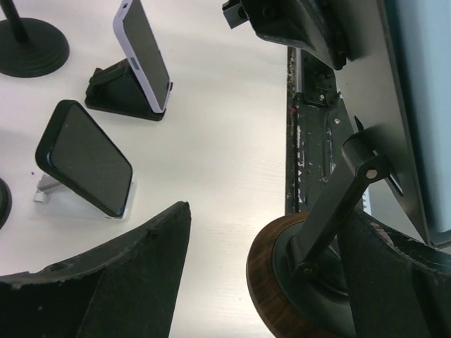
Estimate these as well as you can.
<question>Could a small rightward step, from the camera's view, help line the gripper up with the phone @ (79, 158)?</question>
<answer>no</answer>
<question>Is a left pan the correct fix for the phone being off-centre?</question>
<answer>yes</answer>
